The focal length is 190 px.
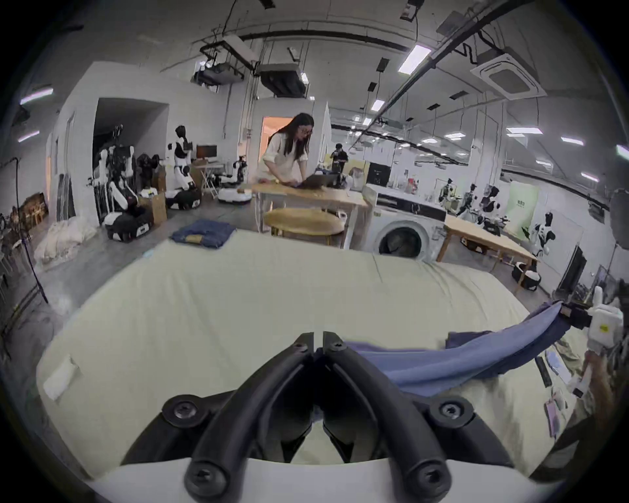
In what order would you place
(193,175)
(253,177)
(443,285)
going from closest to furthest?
(443,285) → (253,177) → (193,175)

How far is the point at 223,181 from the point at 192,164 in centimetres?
162.3

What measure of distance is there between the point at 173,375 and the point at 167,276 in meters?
0.362

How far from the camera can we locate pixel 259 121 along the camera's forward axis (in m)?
4.951

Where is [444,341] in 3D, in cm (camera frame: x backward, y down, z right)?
(-42.3, 26.5, 38.4)

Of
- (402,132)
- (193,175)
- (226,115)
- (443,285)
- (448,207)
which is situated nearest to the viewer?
(443,285)

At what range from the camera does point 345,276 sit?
68.8 centimetres

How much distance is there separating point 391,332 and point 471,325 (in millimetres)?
350

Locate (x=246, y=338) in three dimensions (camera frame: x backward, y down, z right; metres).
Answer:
(-0.378, 0.196, -0.156)

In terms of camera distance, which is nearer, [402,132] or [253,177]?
[253,177]

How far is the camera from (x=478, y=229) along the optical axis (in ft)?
4.716

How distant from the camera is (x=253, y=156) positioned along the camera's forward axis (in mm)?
5448

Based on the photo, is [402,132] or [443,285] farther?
[402,132]

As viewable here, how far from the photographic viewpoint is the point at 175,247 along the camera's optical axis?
0.652m

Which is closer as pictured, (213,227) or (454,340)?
(454,340)

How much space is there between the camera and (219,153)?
4726 millimetres

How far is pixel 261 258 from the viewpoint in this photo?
2.322 ft

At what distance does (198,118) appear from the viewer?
3508mm

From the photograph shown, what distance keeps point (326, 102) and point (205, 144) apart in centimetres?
384.9

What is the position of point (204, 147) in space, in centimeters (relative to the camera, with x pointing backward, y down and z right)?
(-381.5, -272.2, -286.3)

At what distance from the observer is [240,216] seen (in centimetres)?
284.6

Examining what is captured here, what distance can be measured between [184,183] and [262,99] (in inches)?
167.72

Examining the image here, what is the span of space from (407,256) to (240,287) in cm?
128.5
